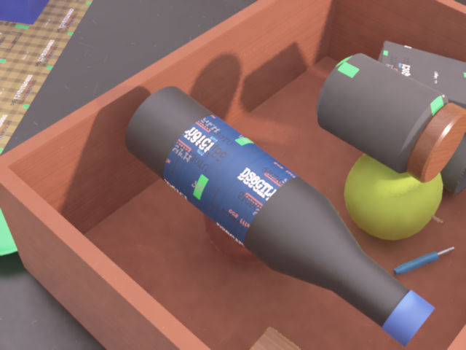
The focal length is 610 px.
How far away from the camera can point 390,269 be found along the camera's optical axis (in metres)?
0.499

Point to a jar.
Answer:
(390, 117)

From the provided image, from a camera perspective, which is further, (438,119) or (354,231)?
(354,231)

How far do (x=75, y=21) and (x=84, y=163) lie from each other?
1.985 metres

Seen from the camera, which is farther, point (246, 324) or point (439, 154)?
point (246, 324)

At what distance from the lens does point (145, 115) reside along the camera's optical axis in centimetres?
42.4

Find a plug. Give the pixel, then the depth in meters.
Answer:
(421,261), 0.497 meters

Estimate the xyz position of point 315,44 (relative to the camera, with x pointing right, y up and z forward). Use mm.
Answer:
(87, 137, 647)

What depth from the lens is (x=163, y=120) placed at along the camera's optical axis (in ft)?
1.376

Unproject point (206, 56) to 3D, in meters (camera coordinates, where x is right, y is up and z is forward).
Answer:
(-0.022, 0.098, 0.509)

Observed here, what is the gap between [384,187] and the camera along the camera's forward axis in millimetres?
466

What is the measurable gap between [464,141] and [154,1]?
0.417m

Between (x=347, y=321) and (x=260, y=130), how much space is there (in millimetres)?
213

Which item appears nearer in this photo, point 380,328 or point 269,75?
point 380,328

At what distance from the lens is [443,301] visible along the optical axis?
1.578 feet

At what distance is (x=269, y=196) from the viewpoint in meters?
0.386

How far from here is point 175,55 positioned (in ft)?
1.600

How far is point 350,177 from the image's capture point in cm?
49.2

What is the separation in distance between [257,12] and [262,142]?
0.409ft
